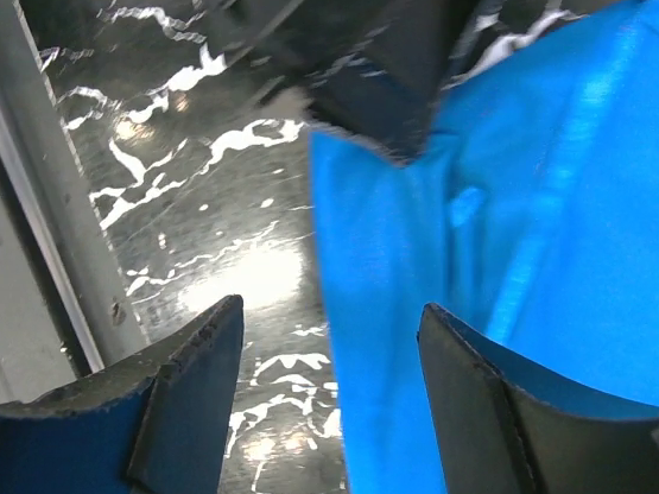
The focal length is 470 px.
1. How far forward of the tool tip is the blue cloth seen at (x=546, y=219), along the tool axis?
Approx. 1.9 inches.
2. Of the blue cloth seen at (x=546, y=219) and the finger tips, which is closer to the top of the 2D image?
The blue cloth seen at (x=546, y=219) is nearer the top of the 2D image than the finger tips.
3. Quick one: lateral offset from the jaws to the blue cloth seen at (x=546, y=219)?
Maybe 3.5 inches right.
